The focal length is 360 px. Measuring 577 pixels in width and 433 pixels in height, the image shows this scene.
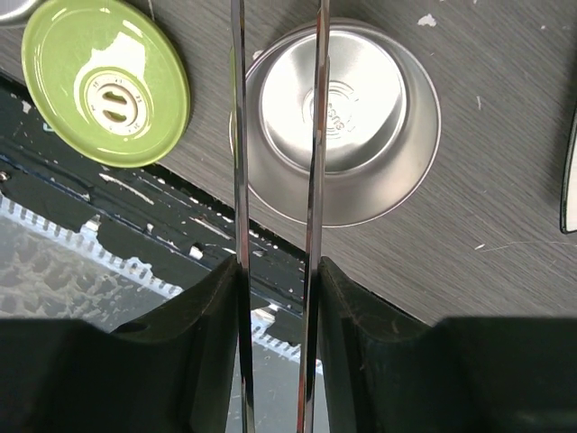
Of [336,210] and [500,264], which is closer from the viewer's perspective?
[336,210]

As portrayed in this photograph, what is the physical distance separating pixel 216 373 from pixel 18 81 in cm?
28.5

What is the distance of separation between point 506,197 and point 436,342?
279 millimetres

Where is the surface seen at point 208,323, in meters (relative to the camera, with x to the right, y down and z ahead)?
(-0.018, 0.024, 0.084)

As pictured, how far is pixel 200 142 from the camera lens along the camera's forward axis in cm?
27.2

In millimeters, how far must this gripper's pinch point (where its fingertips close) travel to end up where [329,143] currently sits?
133

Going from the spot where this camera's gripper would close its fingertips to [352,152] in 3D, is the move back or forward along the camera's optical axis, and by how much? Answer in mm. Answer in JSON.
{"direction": "forward", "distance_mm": 107}

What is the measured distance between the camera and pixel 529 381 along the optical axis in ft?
0.10

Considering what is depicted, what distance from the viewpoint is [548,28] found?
0.21 meters

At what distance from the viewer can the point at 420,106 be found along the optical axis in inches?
8.40

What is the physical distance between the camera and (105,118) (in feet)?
0.84

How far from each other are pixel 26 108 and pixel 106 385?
30.6 centimetres

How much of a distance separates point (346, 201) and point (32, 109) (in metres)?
0.25

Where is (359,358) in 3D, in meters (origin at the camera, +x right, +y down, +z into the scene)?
(0.014, 0.026, 0.066)

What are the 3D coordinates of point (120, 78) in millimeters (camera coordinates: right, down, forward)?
(-112, -98, 240)

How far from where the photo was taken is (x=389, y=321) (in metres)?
0.08

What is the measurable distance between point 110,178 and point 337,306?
0.27 metres

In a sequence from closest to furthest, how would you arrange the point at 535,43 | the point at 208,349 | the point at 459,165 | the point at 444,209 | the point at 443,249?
the point at 208,349, the point at 535,43, the point at 459,165, the point at 444,209, the point at 443,249

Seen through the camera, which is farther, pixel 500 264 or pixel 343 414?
pixel 500 264

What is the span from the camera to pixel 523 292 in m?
0.32

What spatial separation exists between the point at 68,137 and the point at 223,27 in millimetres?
142

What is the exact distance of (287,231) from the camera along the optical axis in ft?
1.02

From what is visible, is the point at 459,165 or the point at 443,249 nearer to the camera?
the point at 459,165

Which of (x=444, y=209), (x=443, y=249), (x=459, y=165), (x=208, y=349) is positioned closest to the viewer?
(x=208, y=349)

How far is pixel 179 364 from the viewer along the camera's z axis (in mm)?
62

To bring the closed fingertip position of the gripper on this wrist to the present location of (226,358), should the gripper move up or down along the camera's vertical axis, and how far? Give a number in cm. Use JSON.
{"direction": "down", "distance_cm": 2.5}

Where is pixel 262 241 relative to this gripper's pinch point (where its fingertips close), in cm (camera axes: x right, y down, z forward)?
(-1.7, 0.1, 17.0)
